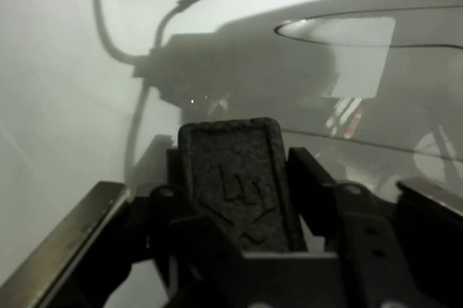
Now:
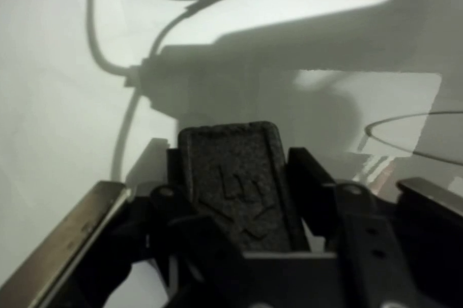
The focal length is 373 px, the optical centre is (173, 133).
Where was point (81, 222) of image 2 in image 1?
on the gripper
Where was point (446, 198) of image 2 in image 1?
on the gripper
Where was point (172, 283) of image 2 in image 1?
on the gripper
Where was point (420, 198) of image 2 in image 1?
on the gripper
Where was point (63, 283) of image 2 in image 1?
on the gripper
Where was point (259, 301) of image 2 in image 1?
on the gripper
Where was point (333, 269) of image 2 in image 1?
on the gripper
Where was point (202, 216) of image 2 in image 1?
on the gripper
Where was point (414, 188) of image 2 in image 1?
on the gripper
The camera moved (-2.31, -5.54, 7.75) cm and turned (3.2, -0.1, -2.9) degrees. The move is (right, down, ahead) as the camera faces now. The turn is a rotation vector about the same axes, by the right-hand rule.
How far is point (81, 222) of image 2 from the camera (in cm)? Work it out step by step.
Same point in image 1: it moves with the camera, so can't triangulate
Depth ≈ 10.4 cm
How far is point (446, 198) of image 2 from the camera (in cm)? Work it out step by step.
Same point in image 1: it moves with the camera, so can't triangulate
Depth ≈ 11.9 cm
